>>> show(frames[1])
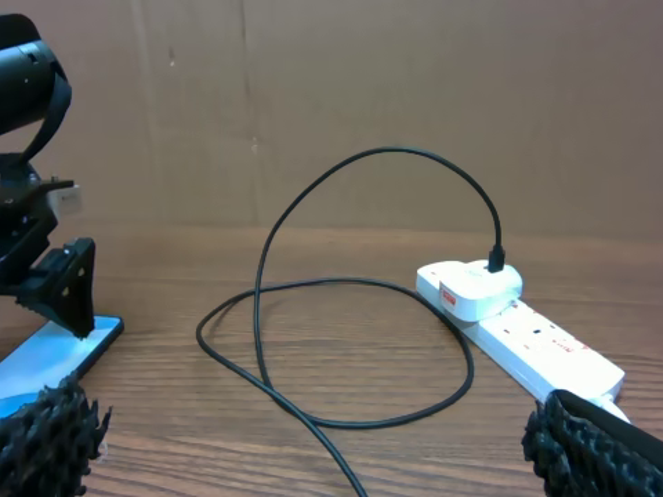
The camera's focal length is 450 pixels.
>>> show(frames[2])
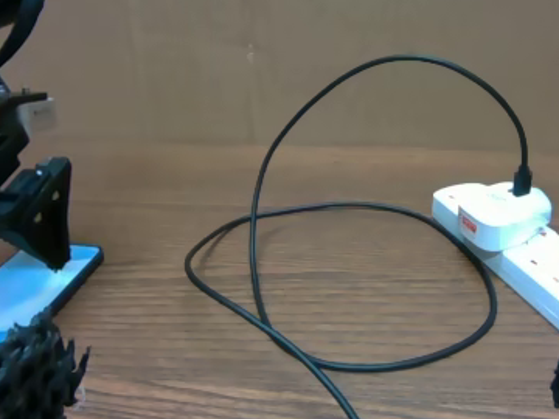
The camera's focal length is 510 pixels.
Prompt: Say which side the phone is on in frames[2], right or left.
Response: Left.

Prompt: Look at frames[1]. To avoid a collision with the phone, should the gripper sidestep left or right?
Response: Right.

